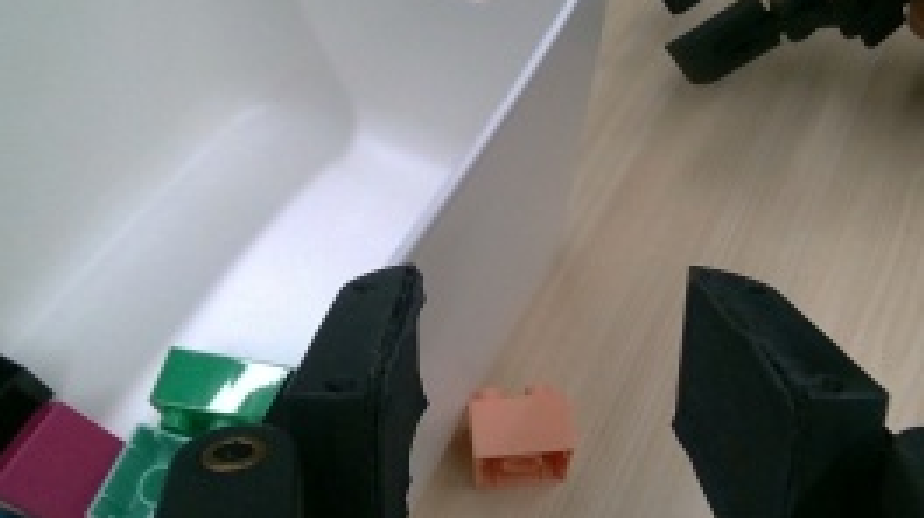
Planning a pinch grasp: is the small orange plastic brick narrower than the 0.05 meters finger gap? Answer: Yes.
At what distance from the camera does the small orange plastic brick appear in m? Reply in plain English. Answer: 0.239 meters.
